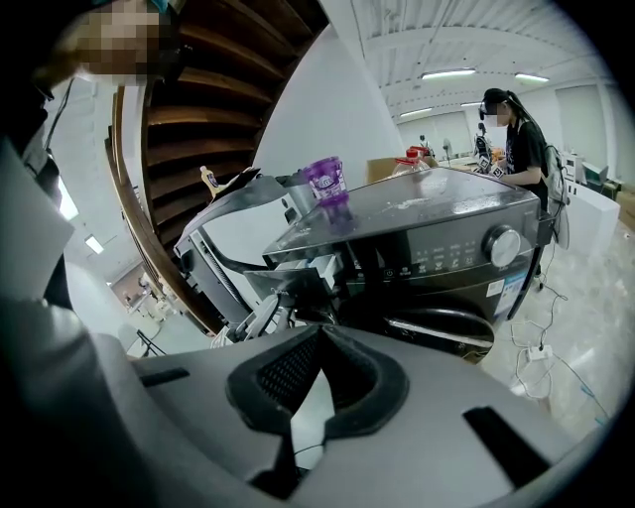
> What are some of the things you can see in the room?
A washing machine, a purple cup, a staircase, people, cables and ceiling lights
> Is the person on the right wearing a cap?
Yes, a dark one.
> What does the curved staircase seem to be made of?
Wood
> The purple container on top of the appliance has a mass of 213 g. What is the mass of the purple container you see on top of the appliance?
The purple container has a mass of 213 g.
> ok so the cup at (326, 181) and the washing machine at (446, 255), which one is further away from the camera in this shot
Reply in plain English.
In terms of distance to the camera, between the cup at (326, 181) and the washing machine at (446, 255) the larger belongs to the cup.
